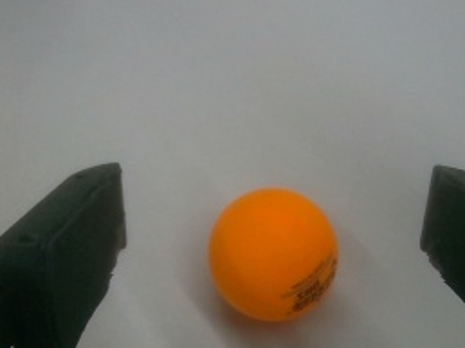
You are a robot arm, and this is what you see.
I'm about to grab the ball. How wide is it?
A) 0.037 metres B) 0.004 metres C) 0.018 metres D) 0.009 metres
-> A
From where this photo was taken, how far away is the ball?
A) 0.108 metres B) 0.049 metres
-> A
